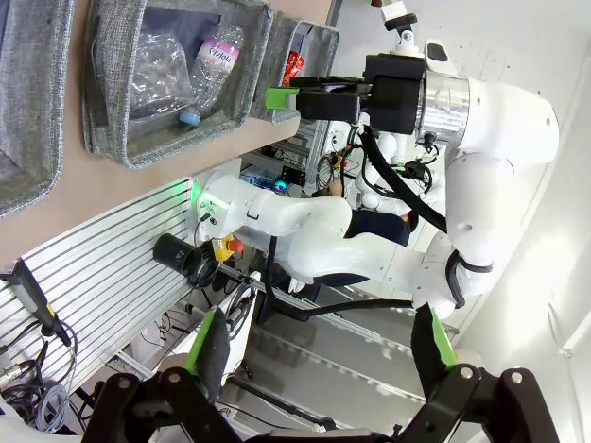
In the comparison between the surface at (108, 321) and the surface at (443, 42), the closer to the camera is the surface at (108, 321).
The range from the camera to the surface at (562, 196) is 95 inches.
Between the surface at (111, 284) and the surface at (183, 417), the object deeper in the scene is the surface at (111, 284).
From the viewpoint of this photo, the surface at (492, 33) is 104 inches away.
The range from the camera to the surface at (445, 74) is 13 inches.
Measured point to point, the surface at (562, 196) and the surface at (492, 33) are 68 inches apart.
